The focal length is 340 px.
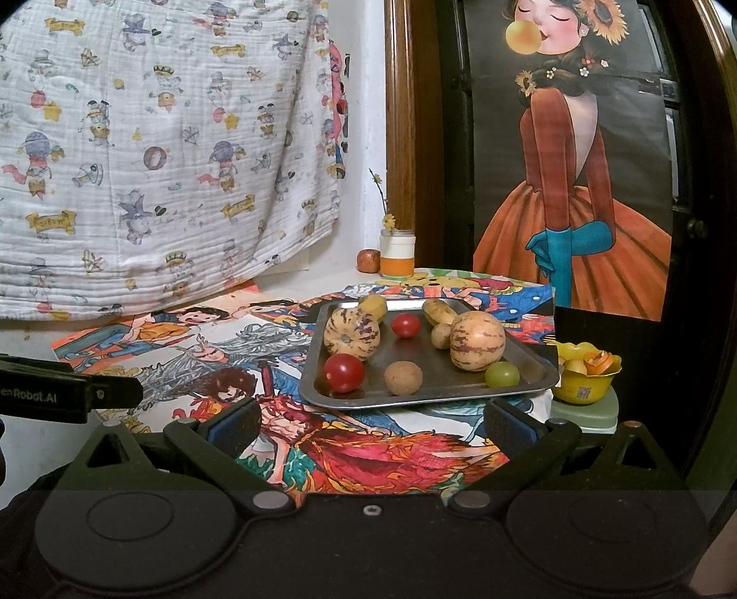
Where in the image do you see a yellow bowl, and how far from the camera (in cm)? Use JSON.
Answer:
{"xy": [583, 385], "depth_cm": 63.6}

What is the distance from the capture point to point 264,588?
0.112 ft

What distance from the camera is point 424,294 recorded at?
22.03 inches

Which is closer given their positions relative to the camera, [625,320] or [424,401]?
[424,401]

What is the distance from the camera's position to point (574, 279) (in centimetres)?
82.7

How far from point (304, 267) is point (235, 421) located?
641 millimetres

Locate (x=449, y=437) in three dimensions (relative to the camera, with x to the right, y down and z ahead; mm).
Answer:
(48, 73, 200)

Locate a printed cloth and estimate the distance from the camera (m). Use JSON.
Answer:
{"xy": [161, 161], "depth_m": 0.374}

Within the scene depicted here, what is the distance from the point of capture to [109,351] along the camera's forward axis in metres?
0.309

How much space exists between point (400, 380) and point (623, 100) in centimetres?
99.1

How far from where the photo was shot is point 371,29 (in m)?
0.714

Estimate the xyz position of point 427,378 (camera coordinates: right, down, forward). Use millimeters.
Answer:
(46, 50, 280)

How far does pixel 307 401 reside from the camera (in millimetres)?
223

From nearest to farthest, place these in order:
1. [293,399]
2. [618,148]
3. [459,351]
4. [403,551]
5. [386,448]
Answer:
[403,551] → [386,448] → [293,399] → [459,351] → [618,148]

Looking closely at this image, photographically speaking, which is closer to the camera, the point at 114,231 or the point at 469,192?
the point at 114,231

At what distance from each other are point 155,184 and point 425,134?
69.0 centimetres

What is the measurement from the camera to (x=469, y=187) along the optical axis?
0.924 meters

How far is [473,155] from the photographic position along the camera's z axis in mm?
892

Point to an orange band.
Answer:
[398, 267]

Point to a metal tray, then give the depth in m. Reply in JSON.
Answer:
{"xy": [530, 385], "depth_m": 0.232}

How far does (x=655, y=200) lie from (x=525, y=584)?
1014mm

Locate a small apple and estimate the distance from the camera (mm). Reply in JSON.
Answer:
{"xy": [369, 261], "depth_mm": 814}
